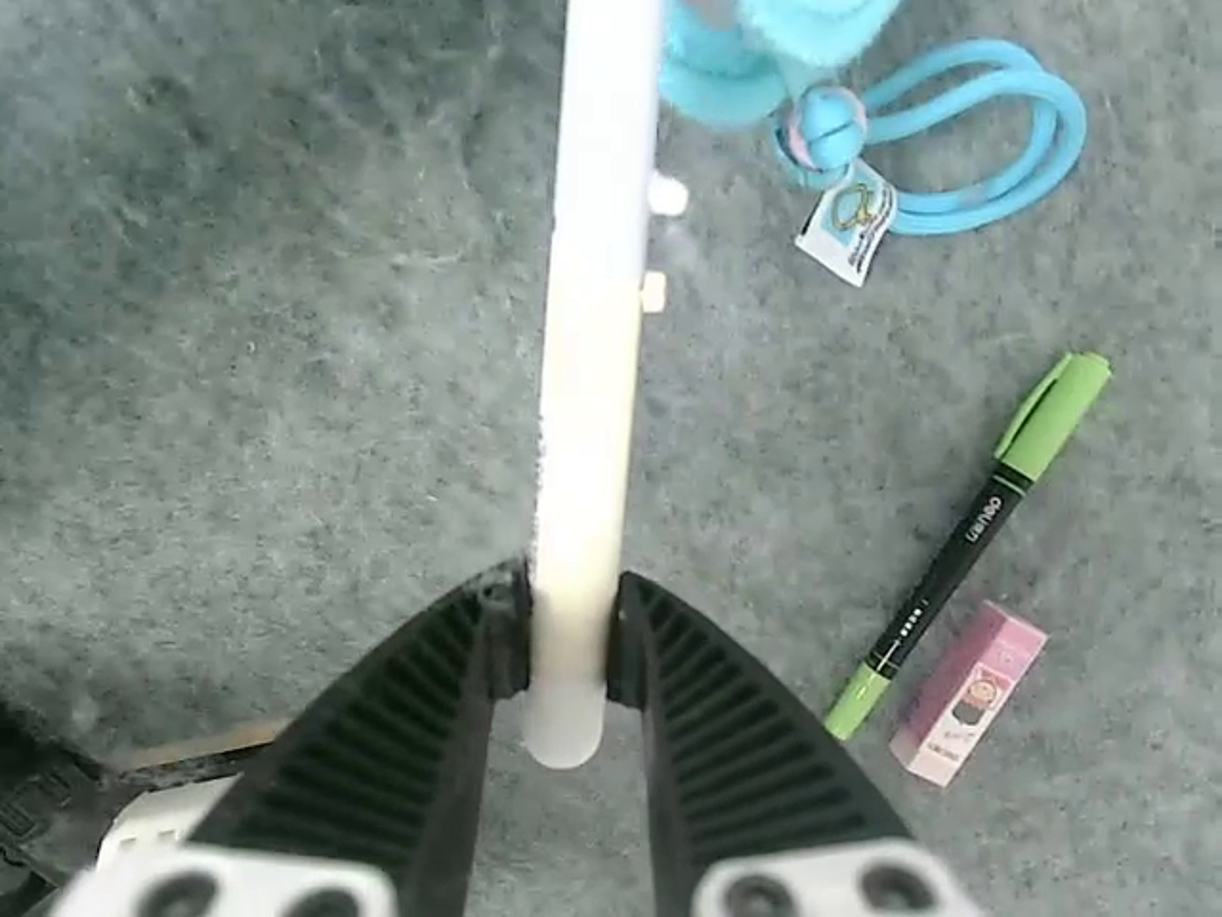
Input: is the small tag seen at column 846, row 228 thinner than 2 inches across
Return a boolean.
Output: true
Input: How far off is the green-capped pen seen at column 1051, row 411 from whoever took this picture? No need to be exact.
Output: 10 inches
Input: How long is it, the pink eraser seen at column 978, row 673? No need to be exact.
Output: 2 inches
